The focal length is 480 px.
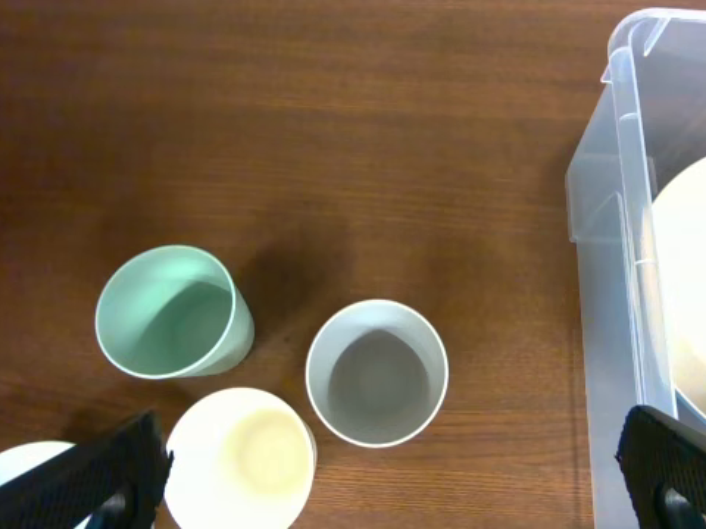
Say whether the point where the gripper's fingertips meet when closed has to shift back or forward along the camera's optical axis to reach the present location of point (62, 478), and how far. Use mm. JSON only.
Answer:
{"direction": "back", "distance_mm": 24}

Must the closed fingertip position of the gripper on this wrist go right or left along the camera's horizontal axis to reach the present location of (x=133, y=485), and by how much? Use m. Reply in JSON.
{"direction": "left", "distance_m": 0.047}

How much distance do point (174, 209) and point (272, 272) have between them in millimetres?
99

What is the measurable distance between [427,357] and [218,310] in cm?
15.9

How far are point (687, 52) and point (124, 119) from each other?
42.7 centimetres

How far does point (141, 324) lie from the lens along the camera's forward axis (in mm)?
318

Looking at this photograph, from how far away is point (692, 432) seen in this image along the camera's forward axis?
2.88 inches

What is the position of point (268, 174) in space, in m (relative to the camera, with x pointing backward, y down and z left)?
(-0.399, -0.074, 0.068)

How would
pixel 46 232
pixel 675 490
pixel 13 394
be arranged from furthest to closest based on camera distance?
1. pixel 46 232
2. pixel 13 394
3. pixel 675 490

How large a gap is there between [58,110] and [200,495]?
355mm

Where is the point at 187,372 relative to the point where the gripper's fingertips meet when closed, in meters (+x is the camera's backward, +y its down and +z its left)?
(-0.171, 0.024, 0.096)

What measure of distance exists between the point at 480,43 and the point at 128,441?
43.9cm

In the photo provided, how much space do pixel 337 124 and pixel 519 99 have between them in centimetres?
15.9

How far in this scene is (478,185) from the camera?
0.379 metres

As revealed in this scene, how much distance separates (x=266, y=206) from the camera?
15.34 inches

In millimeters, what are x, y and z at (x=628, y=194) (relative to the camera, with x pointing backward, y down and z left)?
(-223, -35, -136)

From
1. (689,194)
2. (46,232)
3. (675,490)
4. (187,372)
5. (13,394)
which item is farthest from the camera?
(46,232)

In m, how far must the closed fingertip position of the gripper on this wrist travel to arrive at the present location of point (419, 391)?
0.236

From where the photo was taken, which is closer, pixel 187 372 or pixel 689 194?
pixel 187 372

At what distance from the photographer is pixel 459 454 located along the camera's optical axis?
1.034 feet

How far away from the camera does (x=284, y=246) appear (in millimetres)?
377

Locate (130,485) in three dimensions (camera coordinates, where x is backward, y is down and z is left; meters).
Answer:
(-0.086, 0.039, 0.039)

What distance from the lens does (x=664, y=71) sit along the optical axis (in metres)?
0.275

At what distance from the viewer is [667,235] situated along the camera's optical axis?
30.2 centimetres

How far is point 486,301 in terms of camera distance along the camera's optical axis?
347 mm

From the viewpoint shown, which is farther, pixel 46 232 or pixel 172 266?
pixel 46 232

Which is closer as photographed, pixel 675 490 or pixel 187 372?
pixel 675 490
